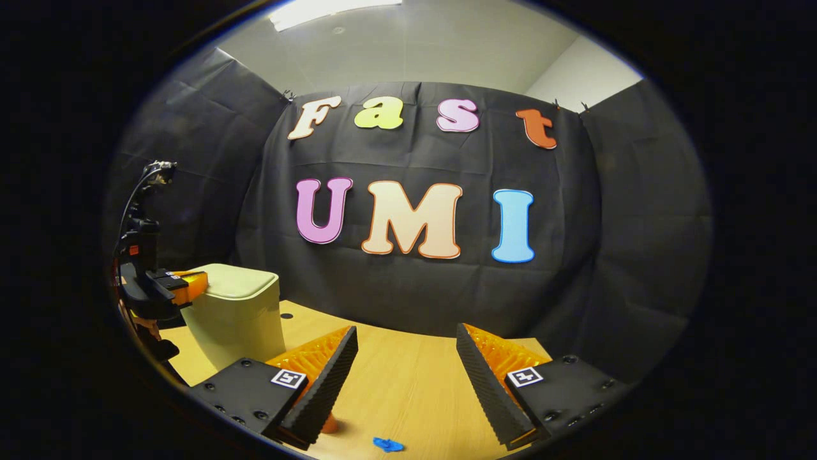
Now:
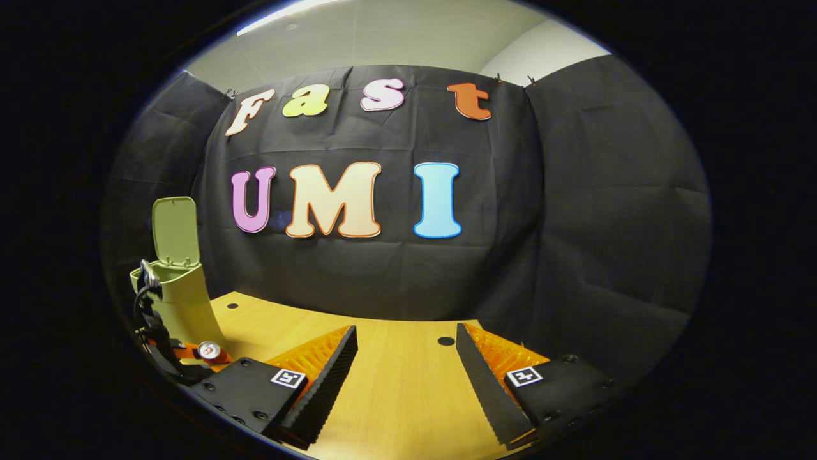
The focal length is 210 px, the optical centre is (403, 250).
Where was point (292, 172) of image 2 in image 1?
[371, 187]
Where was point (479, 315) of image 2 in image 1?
[534, 334]
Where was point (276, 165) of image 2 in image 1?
[353, 177]
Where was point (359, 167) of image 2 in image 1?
[441, 189]
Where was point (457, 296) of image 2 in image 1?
[522, 317]
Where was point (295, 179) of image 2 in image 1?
[374, 194]
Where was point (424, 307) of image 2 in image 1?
[491, 327]
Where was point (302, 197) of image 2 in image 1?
[381, 213]
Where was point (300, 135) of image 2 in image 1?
[376, 149]
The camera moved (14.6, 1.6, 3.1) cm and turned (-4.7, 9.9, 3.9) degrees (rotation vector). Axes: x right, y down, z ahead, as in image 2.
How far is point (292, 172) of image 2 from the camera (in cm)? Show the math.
Match in image 1: (371, 187)
Lens distortion: too large to triangulate
Estimated depth: about 67.2 cm
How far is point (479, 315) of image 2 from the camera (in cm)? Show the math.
Match in image 1: (534, 334)
Lens distortion: too large to triangulate
Estimated depth: about 74.3 cm
